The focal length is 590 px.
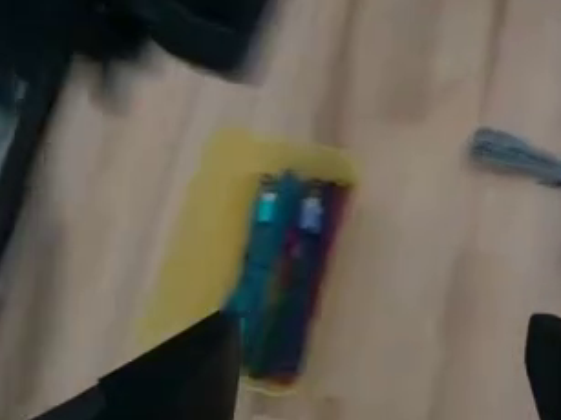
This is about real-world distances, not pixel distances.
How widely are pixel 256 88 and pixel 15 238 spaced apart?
252 mm

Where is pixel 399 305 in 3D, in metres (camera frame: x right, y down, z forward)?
(0.097, 0.078, 0.470)

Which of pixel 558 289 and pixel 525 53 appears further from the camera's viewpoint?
pixel 525 53

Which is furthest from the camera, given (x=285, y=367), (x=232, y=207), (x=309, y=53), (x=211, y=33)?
(x=309, y=53)

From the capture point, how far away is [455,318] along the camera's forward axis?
459 millimetres

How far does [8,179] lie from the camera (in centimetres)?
55.7

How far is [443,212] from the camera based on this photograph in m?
0.490

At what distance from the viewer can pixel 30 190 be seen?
1.832 ft

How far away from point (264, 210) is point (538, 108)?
258 mm

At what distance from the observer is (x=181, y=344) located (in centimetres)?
9.0

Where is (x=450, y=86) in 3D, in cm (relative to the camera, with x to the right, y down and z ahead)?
(15.4, -11.1, 52.8)

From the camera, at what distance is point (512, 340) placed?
0.446 metres

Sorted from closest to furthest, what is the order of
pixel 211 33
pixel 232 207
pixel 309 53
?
pixel 211 33, pixel 232 207, pixel 309 53

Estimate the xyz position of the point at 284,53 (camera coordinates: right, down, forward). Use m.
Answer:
(0.005, -0.146, 0.567)

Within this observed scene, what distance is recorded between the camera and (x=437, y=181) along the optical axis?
1.639 feet

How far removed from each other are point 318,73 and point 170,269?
22.2 centimetres

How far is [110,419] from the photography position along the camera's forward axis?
2.61 inches

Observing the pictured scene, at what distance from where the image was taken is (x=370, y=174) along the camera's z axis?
0.512m

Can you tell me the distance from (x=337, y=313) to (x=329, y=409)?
3.00 inches

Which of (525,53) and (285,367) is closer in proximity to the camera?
(285,367)

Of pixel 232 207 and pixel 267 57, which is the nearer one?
pixel 232 207

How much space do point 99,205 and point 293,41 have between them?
0.234 meters

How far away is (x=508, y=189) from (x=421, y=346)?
0.154 meters
